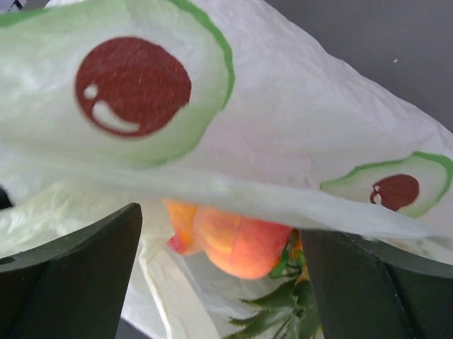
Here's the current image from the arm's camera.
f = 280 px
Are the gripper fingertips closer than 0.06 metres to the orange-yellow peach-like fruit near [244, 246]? Yes.
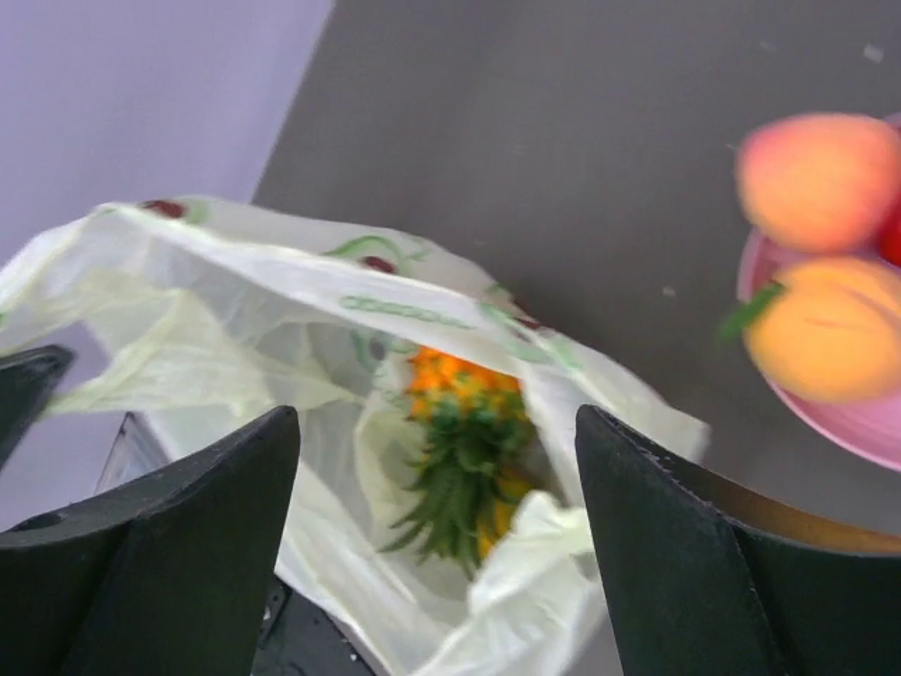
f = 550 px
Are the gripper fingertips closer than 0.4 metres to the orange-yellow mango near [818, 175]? Yes.
